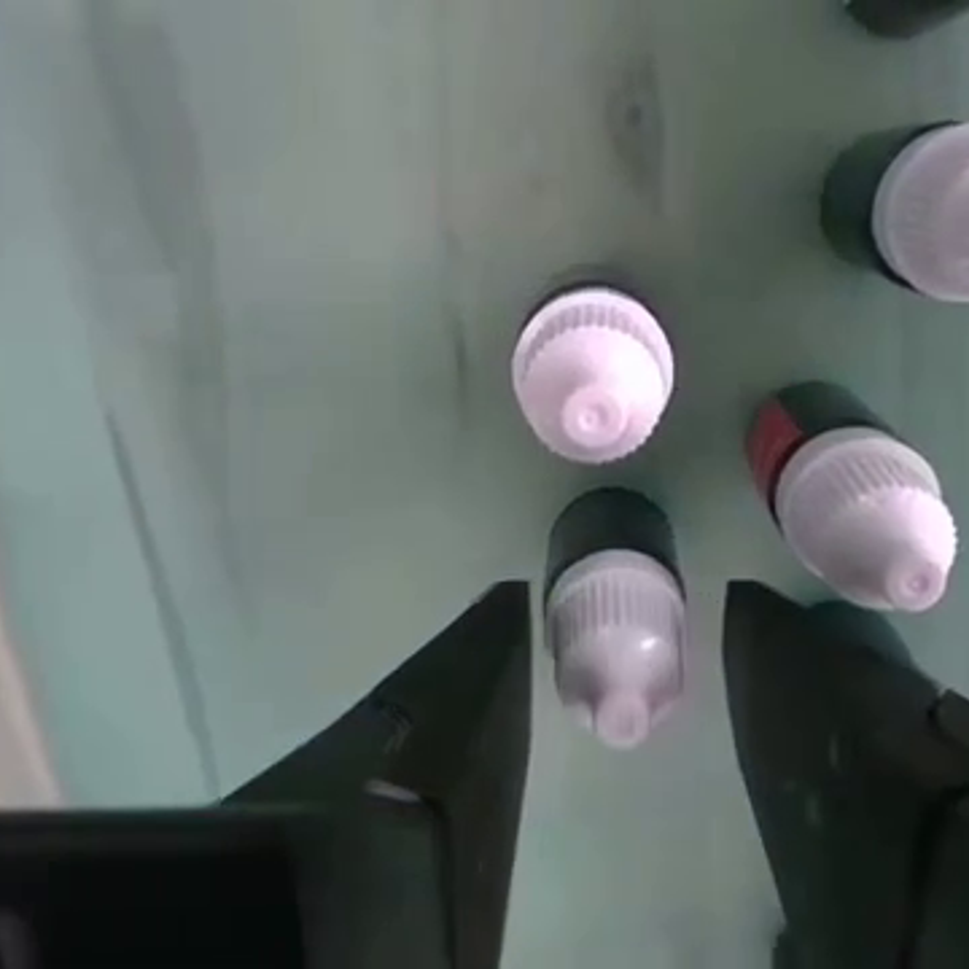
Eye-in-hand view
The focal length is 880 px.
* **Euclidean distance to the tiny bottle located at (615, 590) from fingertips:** 13 millimetres
